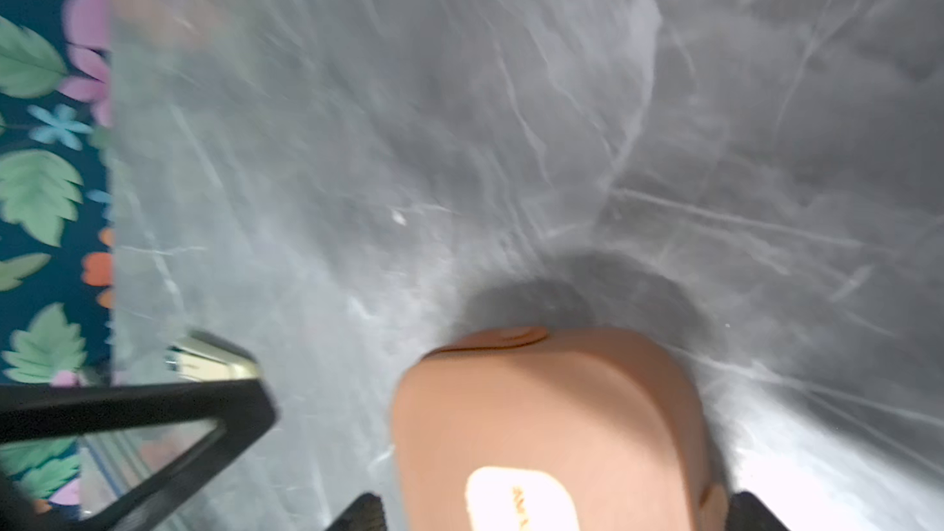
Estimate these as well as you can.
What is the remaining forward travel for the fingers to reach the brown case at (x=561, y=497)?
1.9cm.
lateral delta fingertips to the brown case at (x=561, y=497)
0.7cm to the right.
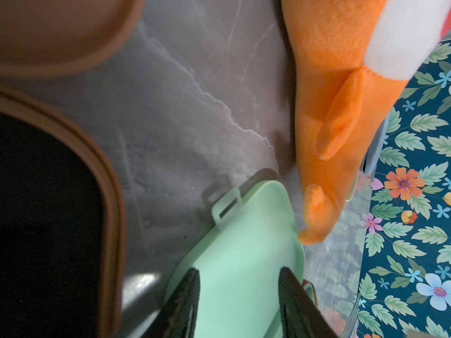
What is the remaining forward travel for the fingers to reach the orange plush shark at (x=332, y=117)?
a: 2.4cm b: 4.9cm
b
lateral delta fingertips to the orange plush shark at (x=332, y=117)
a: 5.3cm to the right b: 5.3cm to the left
a
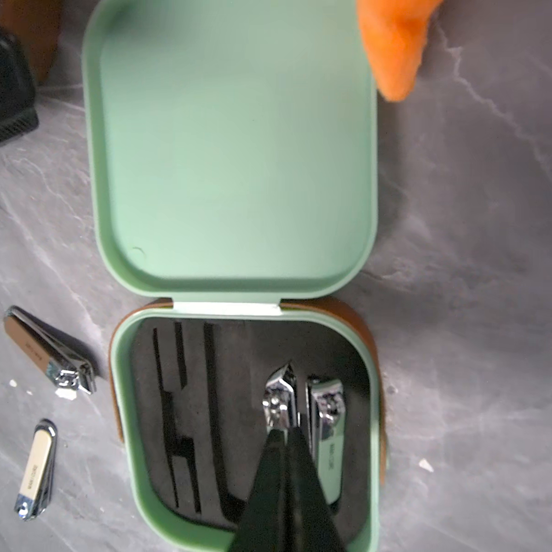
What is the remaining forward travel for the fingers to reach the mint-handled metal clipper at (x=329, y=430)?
1.9cm.
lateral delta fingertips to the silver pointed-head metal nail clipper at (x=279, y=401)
0.3cm to the right.
